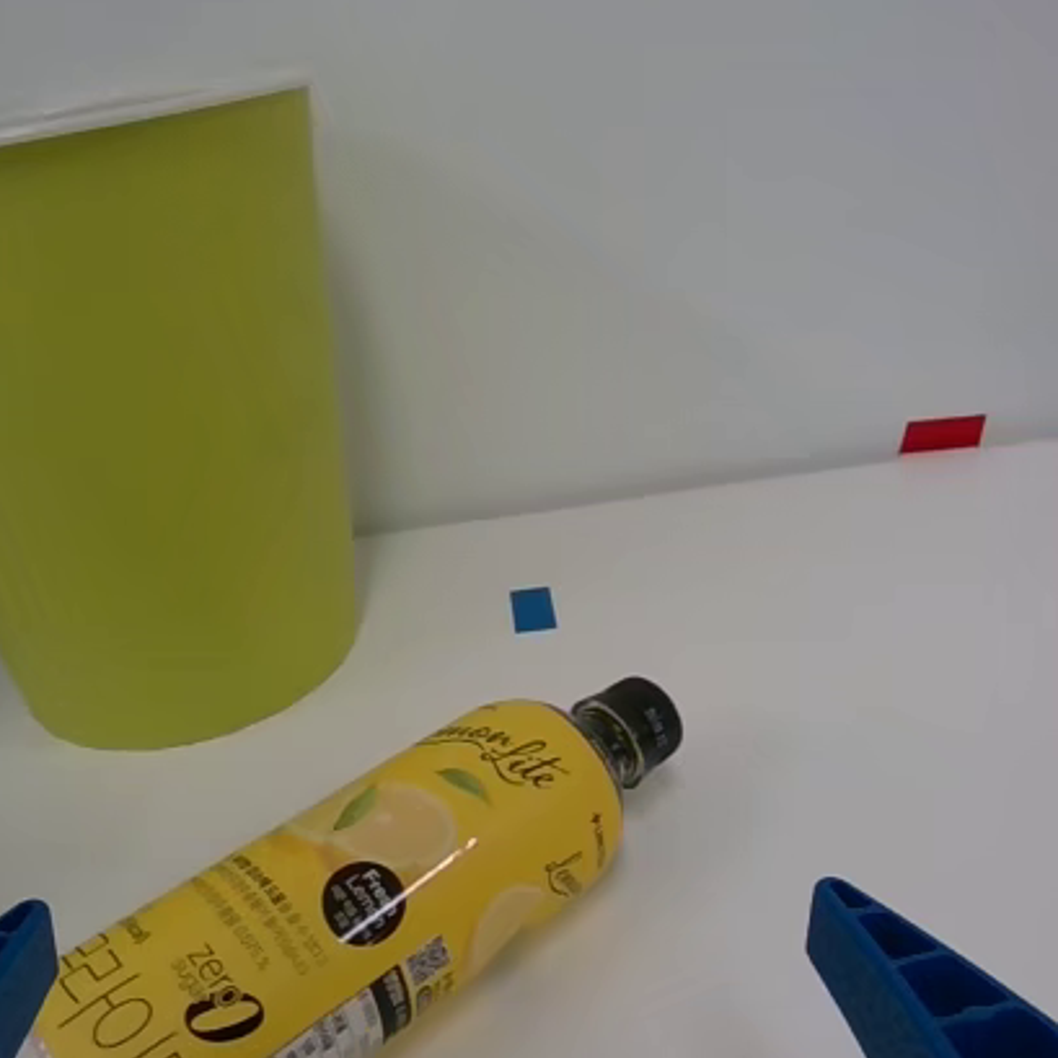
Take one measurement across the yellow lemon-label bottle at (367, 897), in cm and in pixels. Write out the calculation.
Real span ≈ 6.0 cm
Edge pixels: (311, 807), (433, 1002)
Span in pixels = √((433 - 311)² + (1002 - 807)²) = 230 px
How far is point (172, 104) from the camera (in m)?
0.294
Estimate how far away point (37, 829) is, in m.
0.382
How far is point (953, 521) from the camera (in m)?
0.492
